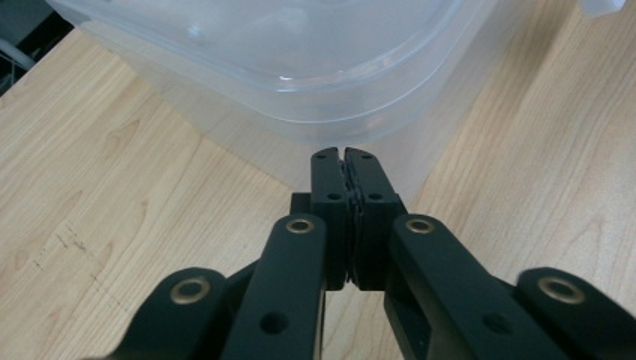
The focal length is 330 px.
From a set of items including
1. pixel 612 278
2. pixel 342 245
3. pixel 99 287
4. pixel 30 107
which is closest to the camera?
pixel 342 245

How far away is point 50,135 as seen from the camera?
0.901 feet

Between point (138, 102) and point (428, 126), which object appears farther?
point (138, 102)

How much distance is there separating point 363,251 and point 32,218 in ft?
0.883

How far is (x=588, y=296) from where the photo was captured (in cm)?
5.5

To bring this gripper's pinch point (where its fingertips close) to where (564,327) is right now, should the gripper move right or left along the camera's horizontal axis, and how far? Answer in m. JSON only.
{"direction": "right", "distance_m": 0.028}

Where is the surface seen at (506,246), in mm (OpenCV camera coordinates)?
(90, 32, 154)

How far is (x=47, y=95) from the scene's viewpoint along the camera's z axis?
0.303 m

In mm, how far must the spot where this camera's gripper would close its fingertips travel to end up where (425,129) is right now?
101

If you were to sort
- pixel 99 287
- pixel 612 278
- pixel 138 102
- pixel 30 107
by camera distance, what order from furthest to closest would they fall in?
1. pixel 30 107
2. pixel 138 102
3. pixel 99 287
4. pixel 612 278

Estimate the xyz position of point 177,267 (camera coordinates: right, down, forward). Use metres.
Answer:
(-0.083, 0.052, 0.191)

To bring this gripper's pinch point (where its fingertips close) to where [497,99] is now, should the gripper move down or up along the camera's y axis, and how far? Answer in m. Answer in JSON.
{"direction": "up", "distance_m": 0.049}

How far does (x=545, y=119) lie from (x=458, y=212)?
73mm

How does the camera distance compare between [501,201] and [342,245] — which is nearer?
[342,245]

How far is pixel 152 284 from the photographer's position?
7.51 inches

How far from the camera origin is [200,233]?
0.649ft

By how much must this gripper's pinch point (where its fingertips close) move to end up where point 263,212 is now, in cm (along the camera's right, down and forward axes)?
(-4.2, 1.7, 8.2)

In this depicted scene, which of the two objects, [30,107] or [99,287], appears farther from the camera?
[30,107]

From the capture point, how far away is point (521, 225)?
0.157m

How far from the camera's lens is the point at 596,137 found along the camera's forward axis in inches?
6.55

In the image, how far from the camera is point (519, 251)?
15.2 centimetres

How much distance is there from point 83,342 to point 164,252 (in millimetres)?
65

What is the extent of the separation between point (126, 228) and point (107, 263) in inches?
0.93

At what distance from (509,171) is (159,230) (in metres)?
0.207

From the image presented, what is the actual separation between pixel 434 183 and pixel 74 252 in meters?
0.233

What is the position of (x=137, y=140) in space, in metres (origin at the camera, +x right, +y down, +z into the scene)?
(-0.138, -0.031, 0.246)

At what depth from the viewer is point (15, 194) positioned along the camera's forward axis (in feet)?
0.831
